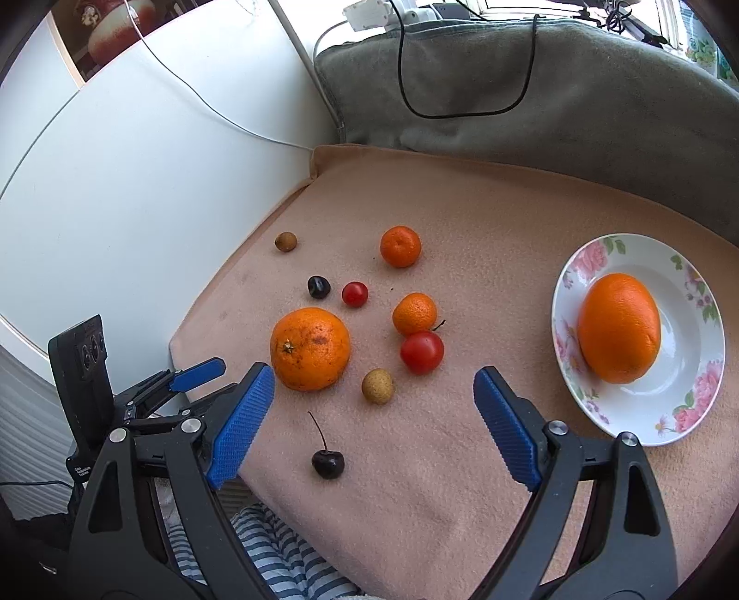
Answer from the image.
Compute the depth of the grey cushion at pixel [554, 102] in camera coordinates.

About 7.6 inches from the camera.

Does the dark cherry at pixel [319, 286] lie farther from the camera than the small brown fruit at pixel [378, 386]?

Yep.

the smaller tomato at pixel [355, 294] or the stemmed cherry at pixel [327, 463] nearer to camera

The stemmed cherry, it seems.

